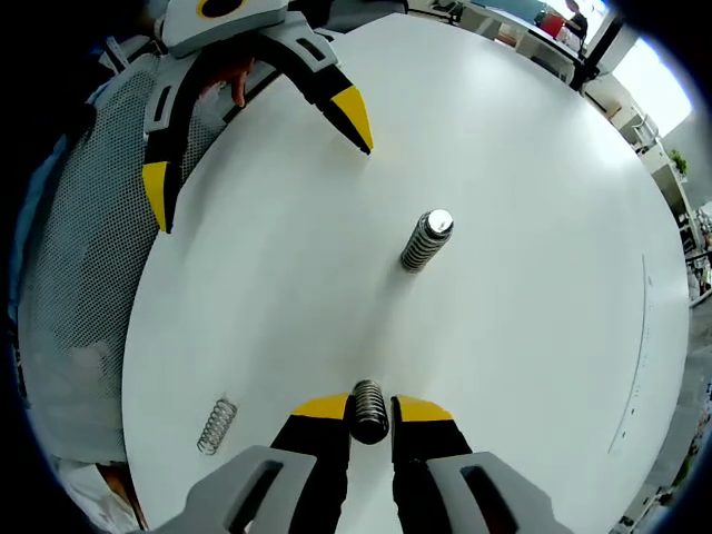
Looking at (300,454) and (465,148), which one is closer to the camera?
(300,454)

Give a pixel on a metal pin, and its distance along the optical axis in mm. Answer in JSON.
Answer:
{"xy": [367, 411], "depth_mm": 94}

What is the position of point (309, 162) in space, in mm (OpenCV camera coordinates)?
(-45, -96, 168)

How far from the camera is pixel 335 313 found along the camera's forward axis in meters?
0.147

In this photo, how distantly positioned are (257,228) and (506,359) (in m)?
0.205

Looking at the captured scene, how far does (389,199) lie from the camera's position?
0.163m

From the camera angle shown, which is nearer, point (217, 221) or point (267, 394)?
point (267, 394)

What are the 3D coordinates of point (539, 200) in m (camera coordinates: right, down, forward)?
(0.163, -0.078, 0.170)

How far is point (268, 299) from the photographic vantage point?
0.483ft

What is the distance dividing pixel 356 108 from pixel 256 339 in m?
0.167

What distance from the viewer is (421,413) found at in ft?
0.282

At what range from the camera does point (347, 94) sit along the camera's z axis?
0.116 metres

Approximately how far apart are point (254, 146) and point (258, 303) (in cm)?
14.4

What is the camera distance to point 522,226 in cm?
16.3

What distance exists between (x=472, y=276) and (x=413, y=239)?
0.217 feet

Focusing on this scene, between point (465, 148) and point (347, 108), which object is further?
point (465, 148)

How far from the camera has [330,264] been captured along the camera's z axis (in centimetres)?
15.3

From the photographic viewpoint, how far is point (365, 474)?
4.96 inches
